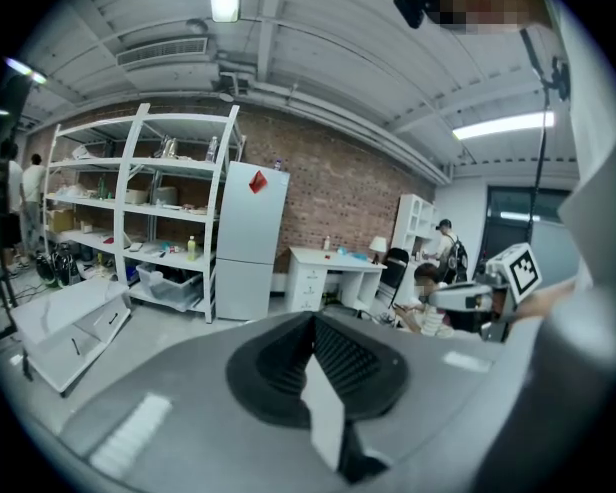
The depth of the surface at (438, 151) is 2054 millimetres.
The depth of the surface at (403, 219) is 2386 millimetres.
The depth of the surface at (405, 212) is 2355 millimetres.
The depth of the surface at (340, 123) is 1613 millimetres.
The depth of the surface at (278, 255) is 2047 millimetres.
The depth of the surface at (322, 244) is 2220 millimetres.
